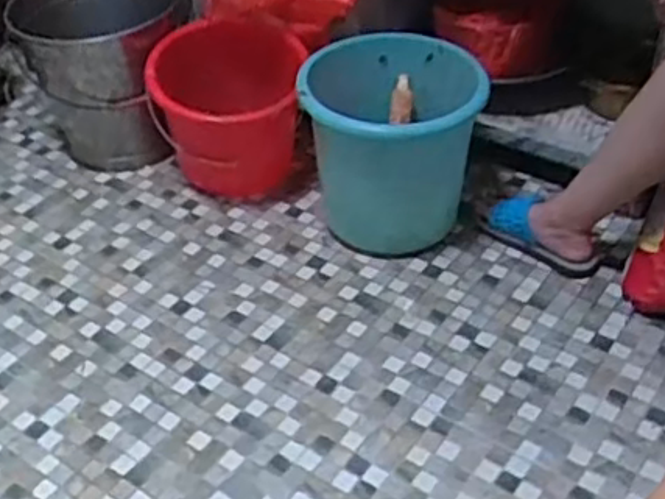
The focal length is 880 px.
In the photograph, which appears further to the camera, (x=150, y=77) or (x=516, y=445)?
(x=150, y=77)

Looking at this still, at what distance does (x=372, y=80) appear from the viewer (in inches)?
58.45

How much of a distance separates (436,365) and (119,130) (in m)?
0.777

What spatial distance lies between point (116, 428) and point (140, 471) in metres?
0.087

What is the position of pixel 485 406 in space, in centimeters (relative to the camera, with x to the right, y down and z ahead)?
(21.6, 22.1, 124.6)

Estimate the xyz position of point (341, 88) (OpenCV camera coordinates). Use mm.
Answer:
(16, -270, 1474)

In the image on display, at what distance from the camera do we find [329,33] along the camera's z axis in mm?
1608

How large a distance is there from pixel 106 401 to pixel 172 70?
586 mm

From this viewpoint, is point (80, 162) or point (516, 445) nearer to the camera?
point (516, 445)

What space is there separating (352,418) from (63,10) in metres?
0.986

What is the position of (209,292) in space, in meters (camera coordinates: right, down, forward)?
(-0.203, 0.071, 1.453)

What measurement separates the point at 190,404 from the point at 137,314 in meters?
0.215

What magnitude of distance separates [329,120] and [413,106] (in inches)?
9.06

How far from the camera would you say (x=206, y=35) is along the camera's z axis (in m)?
1.516

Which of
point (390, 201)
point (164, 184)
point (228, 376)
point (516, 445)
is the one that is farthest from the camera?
point (164, 184)

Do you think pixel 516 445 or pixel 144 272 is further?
pixel 144 272

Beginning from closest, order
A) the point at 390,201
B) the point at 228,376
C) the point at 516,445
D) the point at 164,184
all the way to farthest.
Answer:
the point at 516,445
the point at 228,376
the point at 390,201
the point at 164,184

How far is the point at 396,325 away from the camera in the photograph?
1.376 m

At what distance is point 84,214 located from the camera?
1625 mm

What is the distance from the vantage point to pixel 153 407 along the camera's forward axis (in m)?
1.283

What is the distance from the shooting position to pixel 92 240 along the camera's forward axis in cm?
156.5

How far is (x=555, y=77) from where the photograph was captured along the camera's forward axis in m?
1.559

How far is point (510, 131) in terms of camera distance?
5.138 feet
